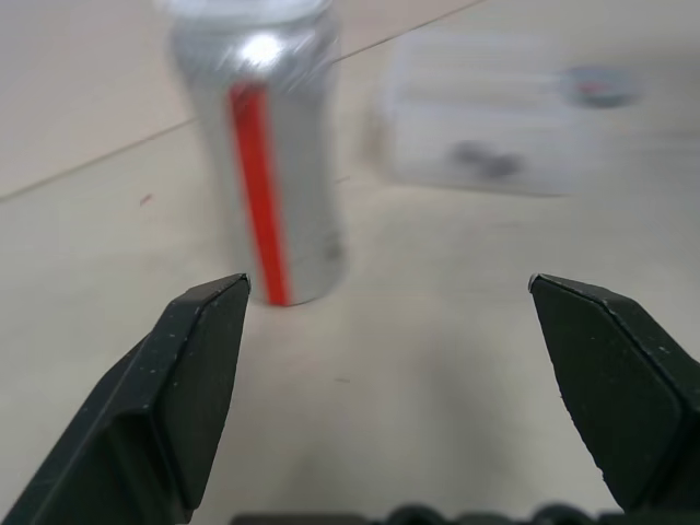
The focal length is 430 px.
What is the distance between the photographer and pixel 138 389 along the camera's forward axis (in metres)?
0.060

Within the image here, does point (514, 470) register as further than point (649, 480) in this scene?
Yes

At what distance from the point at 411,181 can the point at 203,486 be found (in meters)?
0.177

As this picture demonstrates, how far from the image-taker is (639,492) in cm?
6.7

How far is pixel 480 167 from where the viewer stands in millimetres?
225

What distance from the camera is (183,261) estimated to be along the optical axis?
0.599 feet

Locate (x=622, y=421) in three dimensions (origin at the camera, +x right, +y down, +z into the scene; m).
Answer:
(0.045, 0.026, 0.070)

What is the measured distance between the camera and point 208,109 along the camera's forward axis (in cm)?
11.9

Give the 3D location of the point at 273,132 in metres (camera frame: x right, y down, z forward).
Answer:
(-0.022, -0.038, 0.125)

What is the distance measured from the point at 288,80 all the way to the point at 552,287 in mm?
86

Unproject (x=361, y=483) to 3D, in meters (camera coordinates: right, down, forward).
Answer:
(0.003, 0.062, 0.121)

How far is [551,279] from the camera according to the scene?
95 mm

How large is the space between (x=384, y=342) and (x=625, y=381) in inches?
3.57

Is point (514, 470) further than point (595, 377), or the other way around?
point (514, 470)

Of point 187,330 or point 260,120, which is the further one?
point 260,120

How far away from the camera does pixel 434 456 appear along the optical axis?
124mm

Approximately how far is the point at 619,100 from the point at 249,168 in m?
0.260

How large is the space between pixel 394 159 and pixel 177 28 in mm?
138

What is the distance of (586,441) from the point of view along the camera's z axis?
0.079 metres

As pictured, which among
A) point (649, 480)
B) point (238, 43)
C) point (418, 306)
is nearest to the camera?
point (649, 480)

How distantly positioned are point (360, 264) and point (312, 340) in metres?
0.042

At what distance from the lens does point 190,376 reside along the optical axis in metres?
0.068

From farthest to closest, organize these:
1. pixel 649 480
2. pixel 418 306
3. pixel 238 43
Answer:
pixel 418 306
pixel 238 43
pixel 649 480
